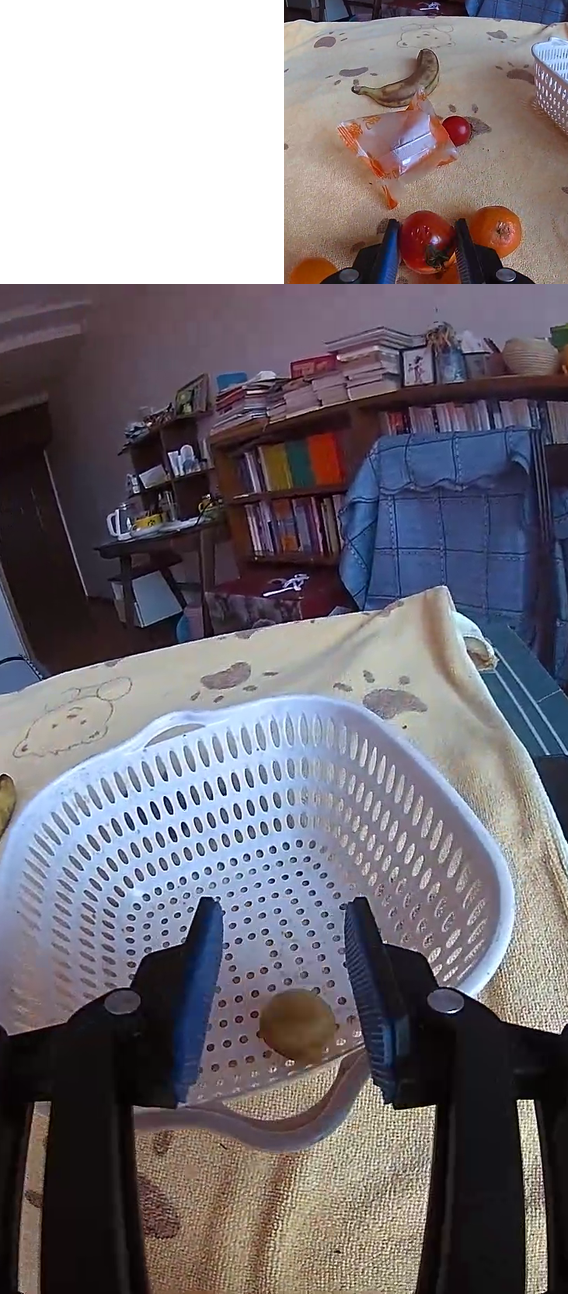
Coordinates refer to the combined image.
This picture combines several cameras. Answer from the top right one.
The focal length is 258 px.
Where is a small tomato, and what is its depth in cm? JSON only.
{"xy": [457, 130], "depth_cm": 24.2}
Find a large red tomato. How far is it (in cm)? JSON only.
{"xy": [425, 240], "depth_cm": 11.2}
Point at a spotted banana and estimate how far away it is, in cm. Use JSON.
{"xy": [407, 80], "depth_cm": 28.9}
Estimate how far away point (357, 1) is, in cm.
248.3
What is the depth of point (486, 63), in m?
0.37
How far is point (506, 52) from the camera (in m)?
0.40
